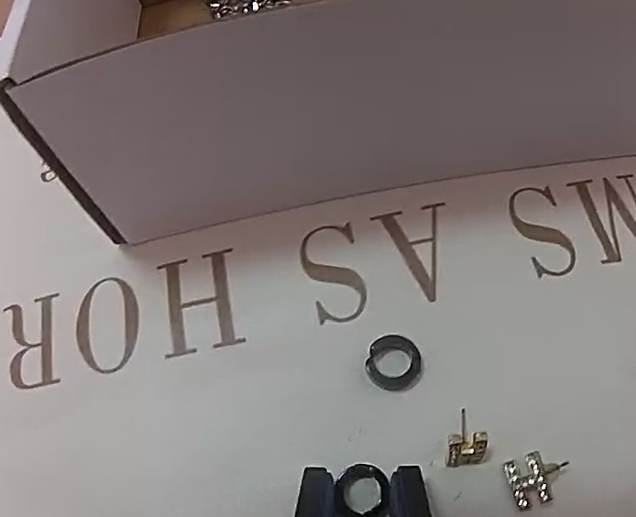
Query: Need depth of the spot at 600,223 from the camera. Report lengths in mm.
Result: 149mm
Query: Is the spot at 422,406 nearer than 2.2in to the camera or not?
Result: no
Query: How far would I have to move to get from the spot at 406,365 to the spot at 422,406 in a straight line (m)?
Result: 0.011m
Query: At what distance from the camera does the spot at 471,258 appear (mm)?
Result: 147mm
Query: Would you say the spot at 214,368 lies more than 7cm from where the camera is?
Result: yes
